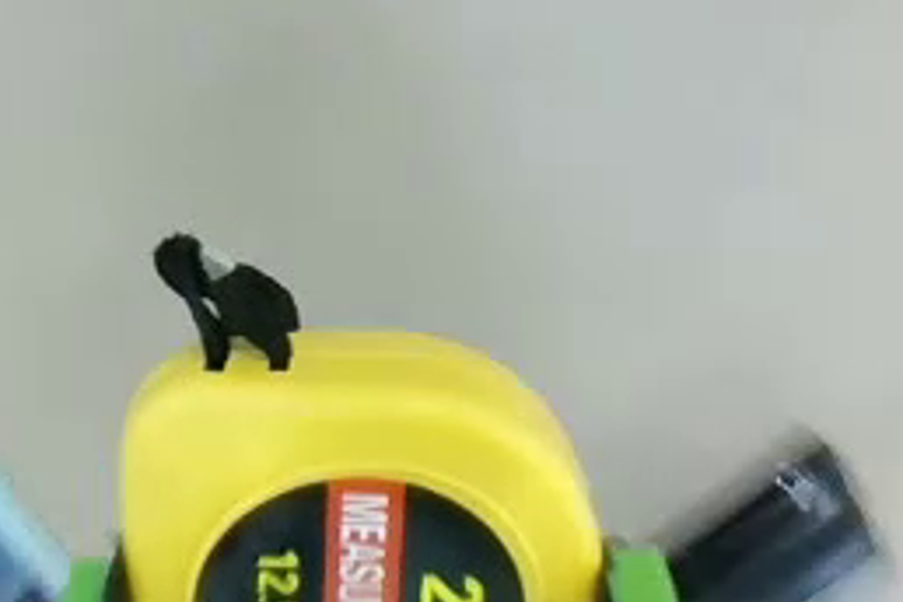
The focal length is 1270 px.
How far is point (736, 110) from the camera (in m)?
0.39
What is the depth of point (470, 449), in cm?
12.5
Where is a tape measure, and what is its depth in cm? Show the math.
Location: (362, 533)
Opposite edges: (124, 554), (600, 566)
Size in pixels = √((600 − 124)² + (566 − 554)²) = 476 px
True size ≈ 5.1 cm
Depth = focal length × true size / size in pixels = 1270 × 5.1 / 476 = 13.6 cm
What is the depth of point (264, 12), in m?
0.38
